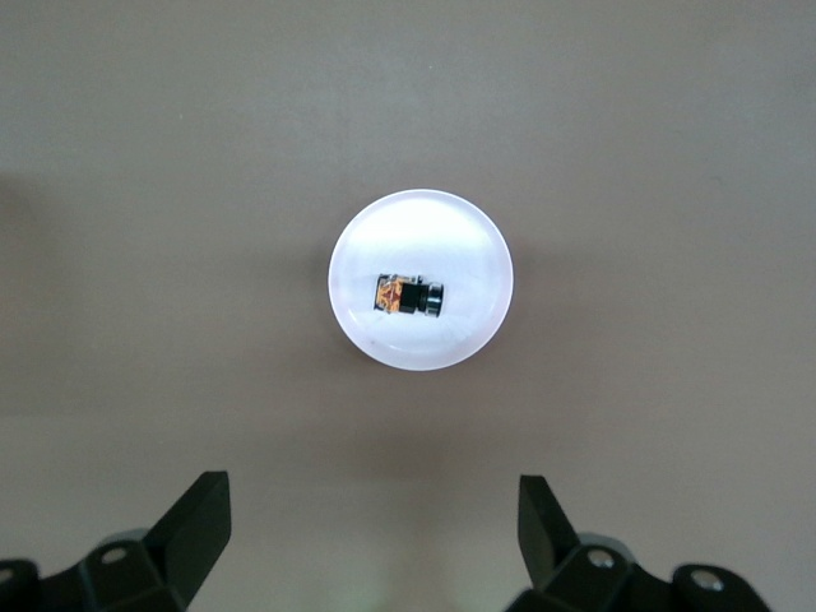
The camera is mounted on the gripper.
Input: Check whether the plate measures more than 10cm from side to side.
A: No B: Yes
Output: B: Yes
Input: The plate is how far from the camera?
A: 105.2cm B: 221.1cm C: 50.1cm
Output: C: 50.1cm
